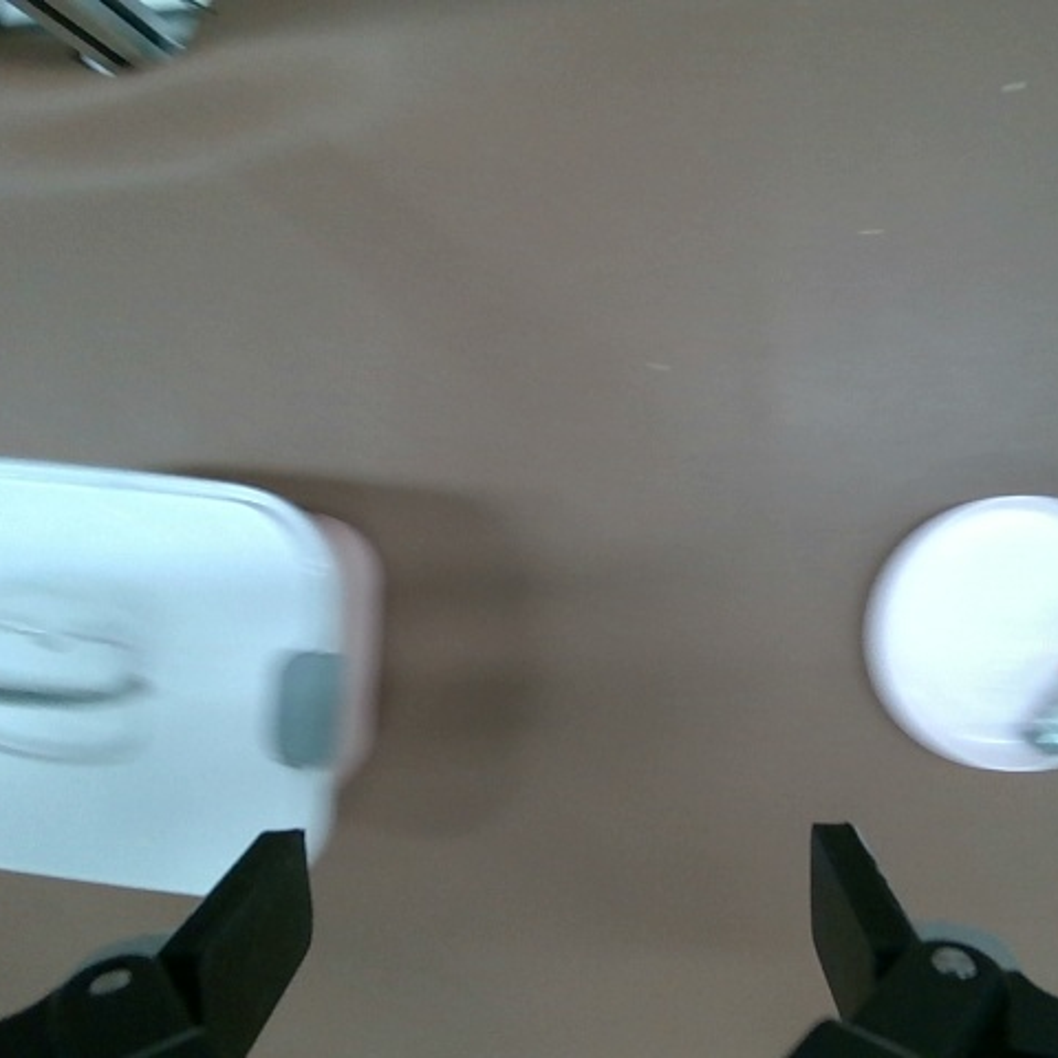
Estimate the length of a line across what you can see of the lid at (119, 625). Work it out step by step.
True size ~ 24.0 cm
Edge pixels: (99, 880), (132, 473)
Size in the image = sqrt((132 - 99)**2 + (880 - 473)**2) = 408 px
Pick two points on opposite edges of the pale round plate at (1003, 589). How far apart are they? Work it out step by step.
True size ~ 18.4 cm
Edge pixels: (1020, 497), (1020, 770)
Size in the image = 770 - 497 = 273 px
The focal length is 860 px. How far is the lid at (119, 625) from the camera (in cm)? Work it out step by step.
Distance from the camera = focal length * true size / size in the image = 860 * 24.0 / 408 = 50.6 cm
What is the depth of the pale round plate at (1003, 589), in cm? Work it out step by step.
Distance from the camera = focal length * true size / size in the image = 860 * 18.4 / 273 = 58.0 cm
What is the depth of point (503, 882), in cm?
62.9
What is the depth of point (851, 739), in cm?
59.6
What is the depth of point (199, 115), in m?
0.615
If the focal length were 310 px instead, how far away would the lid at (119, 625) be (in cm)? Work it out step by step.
Distance from the camera = focal length * true size / size in the image = 310 * 24.0 / 408 = 18.2 cm
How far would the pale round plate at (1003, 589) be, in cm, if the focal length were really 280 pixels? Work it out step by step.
Distance from the camera = focal length * true size / size in the image = 280 * 18.4 / 273 = 18.9 cm
